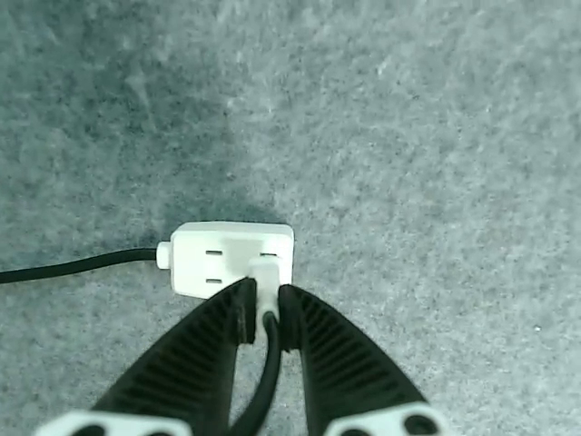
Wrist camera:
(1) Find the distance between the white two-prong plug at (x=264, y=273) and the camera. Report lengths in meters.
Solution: 0.140 meters.
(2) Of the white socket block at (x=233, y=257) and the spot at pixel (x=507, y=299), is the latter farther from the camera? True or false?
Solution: True.
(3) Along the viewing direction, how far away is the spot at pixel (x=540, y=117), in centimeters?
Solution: 16.8 centimeters.
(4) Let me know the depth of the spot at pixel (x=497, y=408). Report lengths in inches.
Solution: 7.8 inches.
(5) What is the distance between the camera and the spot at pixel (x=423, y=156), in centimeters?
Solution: 17.1 centimeters.
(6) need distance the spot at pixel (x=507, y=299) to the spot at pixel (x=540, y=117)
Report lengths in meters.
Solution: 0.080 meters.
